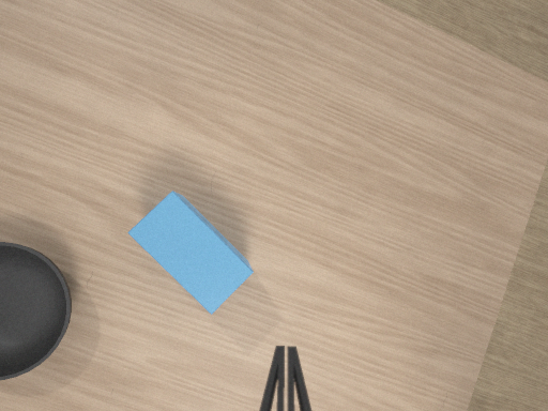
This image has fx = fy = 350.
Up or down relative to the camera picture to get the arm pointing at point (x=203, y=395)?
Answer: Should be down.
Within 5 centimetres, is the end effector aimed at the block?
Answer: No.
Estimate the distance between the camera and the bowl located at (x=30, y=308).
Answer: 33.1 centimetres from the camera.
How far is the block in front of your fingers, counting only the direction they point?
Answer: Estimated 17.4 centimetres.
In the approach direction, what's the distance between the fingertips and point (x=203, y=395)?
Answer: 18.3 centimetres from the fingertips.
